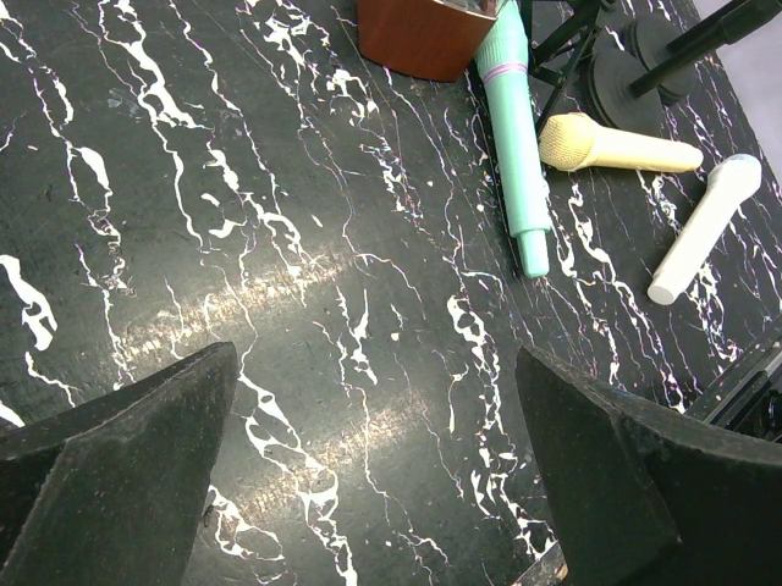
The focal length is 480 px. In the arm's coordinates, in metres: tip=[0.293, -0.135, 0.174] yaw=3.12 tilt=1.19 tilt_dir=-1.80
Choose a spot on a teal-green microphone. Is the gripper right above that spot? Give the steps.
Teal-green microphone: at (504, 54)
Spot straight below the gripper: (259, 388)
Gap right in the picture ≈ 0.168 m
Gap up in the picture ≈ 0.272 m
Picture right, in the arm's axes = (cos(yaw), sin(yaw)) = (cos(3.12), sin(3.12)) = (-1.000, 0.022)
Picture up, in the arm's axes = (-sin(yaw), cos(yaw)) = (-0.022, -1.000)
Move = gap right * picture right + gap up * picture up = 0.168 * (-1.000, 0.022) + 0.272 * (-0.022, -1.000) = (-0.174, -0.268) m
Goal = tip + move = (0.293, -0.135) + (-0.174, -0.268) = (0.119, -0.403) m
Distance to move = sqrt((-0.174)^2 + (-0.268)^2) = 0.320 m
Lined up (within 0.02 m)? 0.320 >= 0.02, so no
